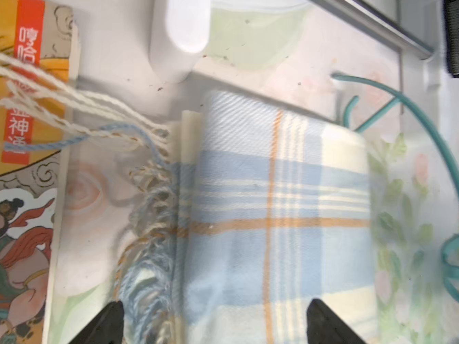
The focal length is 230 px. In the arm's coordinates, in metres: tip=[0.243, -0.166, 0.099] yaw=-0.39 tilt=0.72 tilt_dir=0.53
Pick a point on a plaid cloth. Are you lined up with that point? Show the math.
Plaid cloth: pixel (275, 240)
Spot straight below the gripper: (168, 263)
Error right in the image ≈ 0.071 m
Error up in the image ≈ 0.011 m
Image right, in the arm's axes = (cos(yaw), sin(yaw)) = (cos(-0.39), sin(-0.39)) = (0.925, -0.380)
Image up, in the arm's axes = (-sin(yaw), cos(yaw)) = (0.380, 0.925)
Move = error right × image right + error up × image up = 0.071 × (0.925, -0.380) + 0.011 × (0.380, 0.925) = (0.070, -0.017) m
Target = tip + move = (0.243, -0.166) + (0.070, -0.017) = (0.313, -0.183) m
Distance to move = √(0.070² + (-0.017)²) = 0.072 m
Lined up (within 0.02 m)? 0.072 ≥ 0.02, so no
